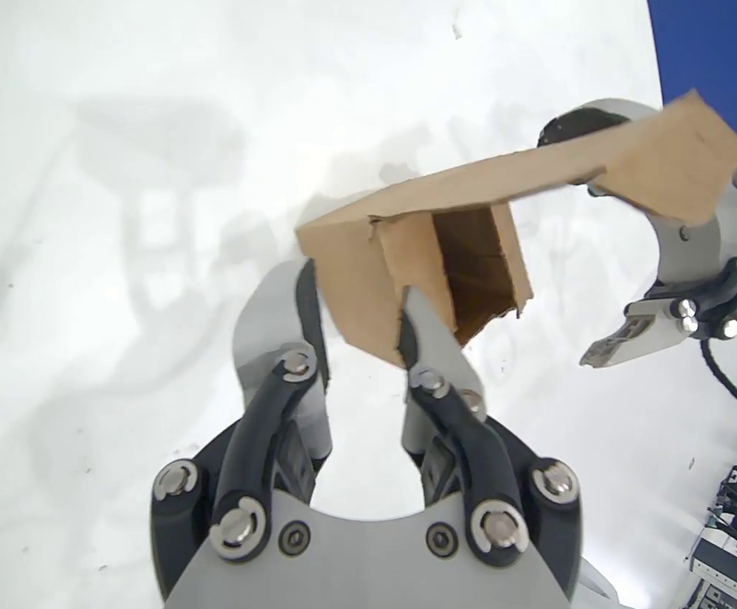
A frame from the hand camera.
(1) From where this photo was taken, how far away is the surface at (106, 178) in m? Answer in a sentence.
Solution: That's 0.152m.
(2) Any idea how far the surface at (466, 91) is from the surface at (106, 178) in m? Answer in a sentence.
Solution: They're about 0.233m apart.
(3) From where this photo was taken, how far away is the surface at (35, 205) in m? Tell me briefly.
Solution: 0.141m, roughly.
(4) The surface at (167, 310) or the surface at (167, 491), which one's closer? Tell me briefly.
Solution: Looks like the surface at (167, 491).
(5) Which one is farther, camera-wise: the surface at (200, 393) or the surface at (8, 63)? Answer in a sentence.
Solution: The surface at (200, 393) is deeper.
(6) What's the distance from my viewpoint to the surface at (466, 91) in m? Answer in a sentence.
Solution: It's roughly 0.244m from the lens.
